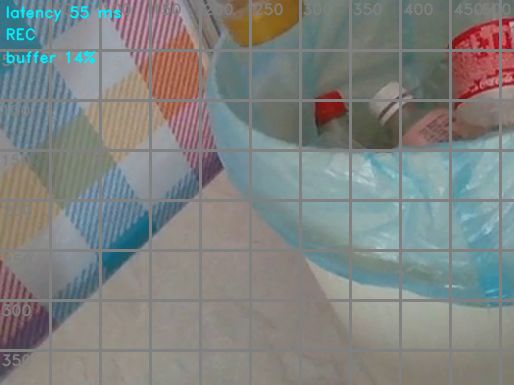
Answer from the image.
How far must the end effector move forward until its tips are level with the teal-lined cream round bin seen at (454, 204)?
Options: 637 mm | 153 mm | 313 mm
153 mm
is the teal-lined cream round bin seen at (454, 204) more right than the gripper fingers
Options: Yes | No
Yes
